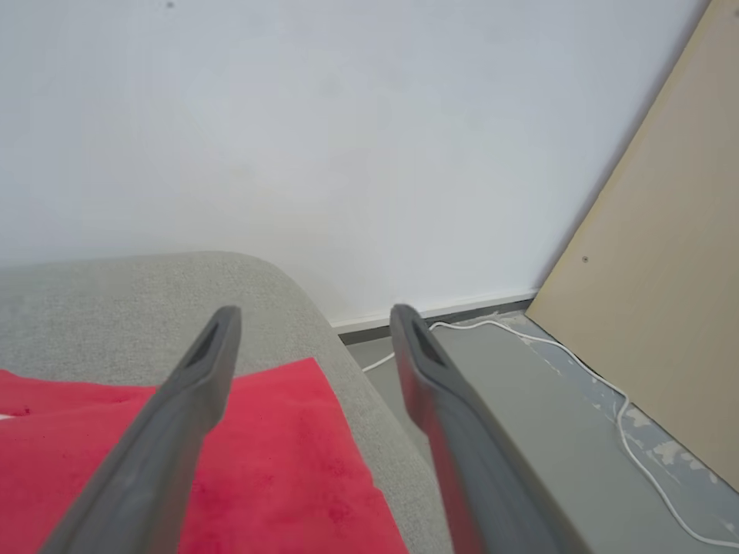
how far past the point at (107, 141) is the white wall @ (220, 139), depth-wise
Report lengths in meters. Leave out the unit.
0.060
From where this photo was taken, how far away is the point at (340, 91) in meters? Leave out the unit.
0.470
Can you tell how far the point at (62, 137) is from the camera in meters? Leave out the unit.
0.346
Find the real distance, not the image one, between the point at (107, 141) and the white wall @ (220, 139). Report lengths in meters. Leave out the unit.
0.120
